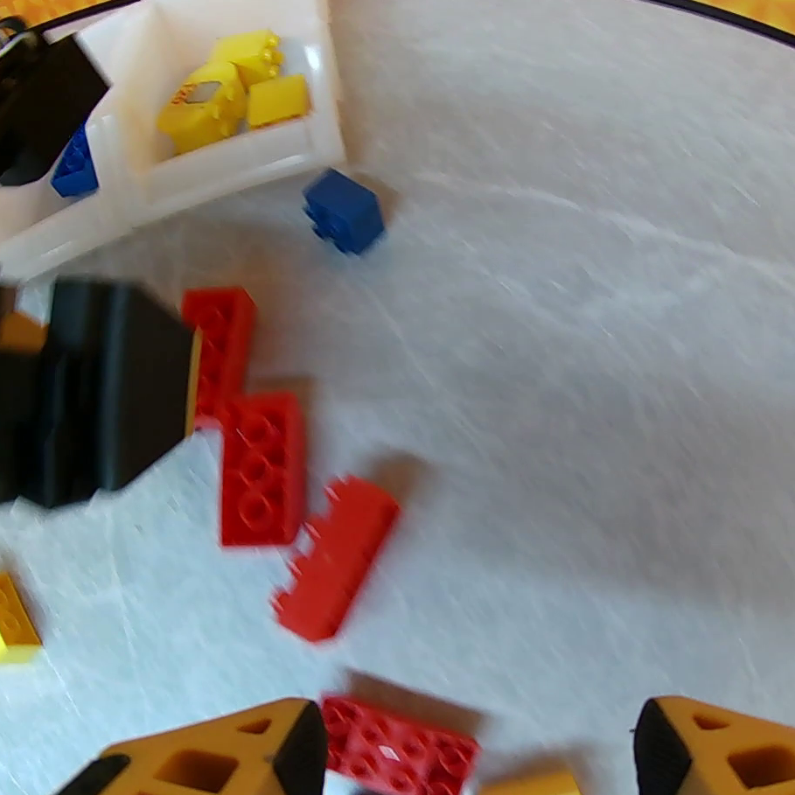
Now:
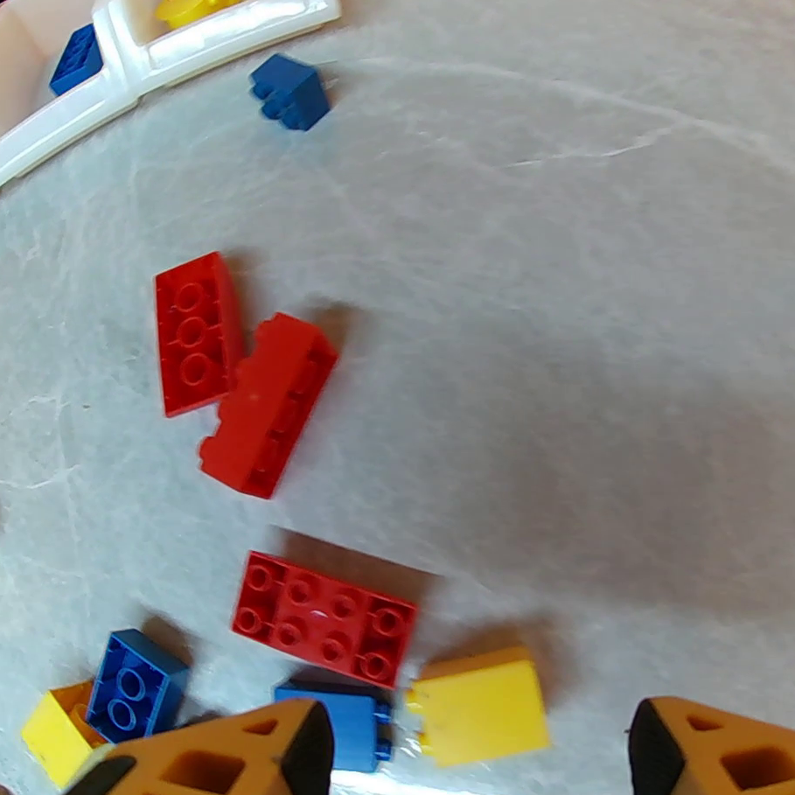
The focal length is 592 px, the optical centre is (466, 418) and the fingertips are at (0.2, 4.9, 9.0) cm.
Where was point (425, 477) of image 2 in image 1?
[484, 626]
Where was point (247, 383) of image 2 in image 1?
[319, 542]
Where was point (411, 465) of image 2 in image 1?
[471, 614]
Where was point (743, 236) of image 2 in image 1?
[785, 386]
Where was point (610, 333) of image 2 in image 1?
[659, 492]
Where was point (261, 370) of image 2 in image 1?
[335, 532]
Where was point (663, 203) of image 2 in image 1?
[712, 354]
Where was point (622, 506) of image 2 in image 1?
[660, 651]
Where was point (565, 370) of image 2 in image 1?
[616, 528]
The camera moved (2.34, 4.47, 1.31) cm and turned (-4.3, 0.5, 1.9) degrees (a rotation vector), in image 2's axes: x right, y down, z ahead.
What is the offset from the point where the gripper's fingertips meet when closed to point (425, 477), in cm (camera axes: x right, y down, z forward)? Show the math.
Match in image 1: (484, 626)
Lens distortion: too large to triangulate
Estimated depth ≈ 22.1 cm
Right of the camera = (x - centre x) · depth / focal length = (425 - 466) · 22.1 / 592 = -1.5 cm
Down from the camera = (y - centre y) · depth / focal length = (477 - 418) · 22.1 / 592 = 2.2 cm
Offset = (right, down, depth) - fingertips = (-1.5, 2.2, 22.1) - (0.2, 4.9, 9.0) = (-1.7, -2.7, 13.1) cm
Is that point where the fingertips would close? no
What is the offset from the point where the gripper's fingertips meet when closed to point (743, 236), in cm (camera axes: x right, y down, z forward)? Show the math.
Match in image 1: (785, 386)
Lens distortion: too large to triangulate
Estimated depth ≈ 24.3 cm
Right of the camera ≈ 13.0 cm
Down from the camera ≈ -8.5 cm
Offset = (right, down, depth) - fingertips = (13.0, -8.5, 24.3) - (0.2, 4.9, 9.0) = (12.8, -13.4, 15.3) cm
Is that point where the fingertips would close? no
